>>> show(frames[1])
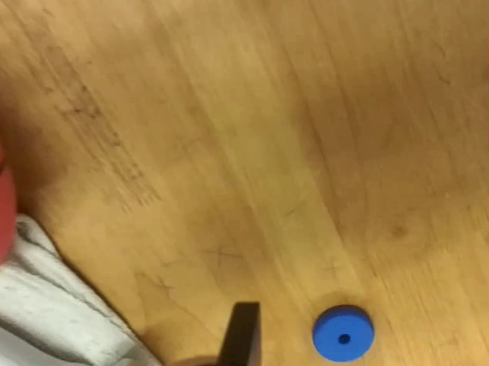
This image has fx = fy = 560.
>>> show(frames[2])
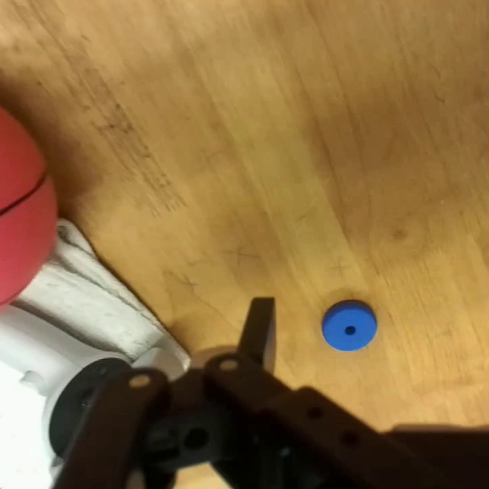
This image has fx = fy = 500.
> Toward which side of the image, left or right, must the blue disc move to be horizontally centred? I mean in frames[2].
left
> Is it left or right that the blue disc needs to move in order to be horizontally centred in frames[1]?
left
